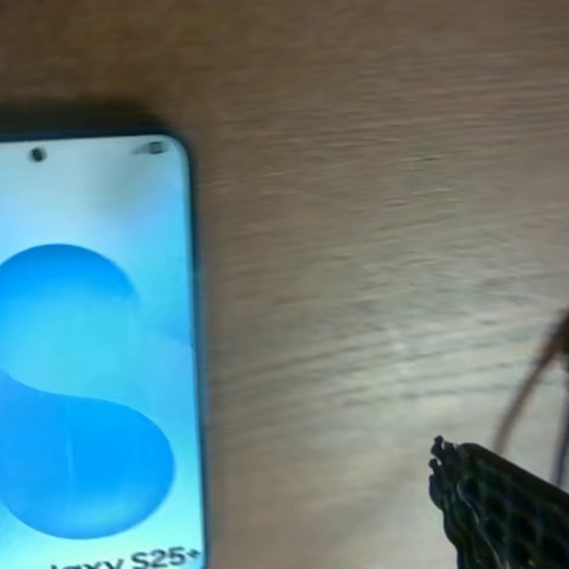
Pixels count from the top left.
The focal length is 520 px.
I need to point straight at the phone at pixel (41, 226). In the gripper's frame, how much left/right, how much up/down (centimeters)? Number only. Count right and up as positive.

-4.4, 2.7

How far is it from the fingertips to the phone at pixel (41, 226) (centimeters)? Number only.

7.5

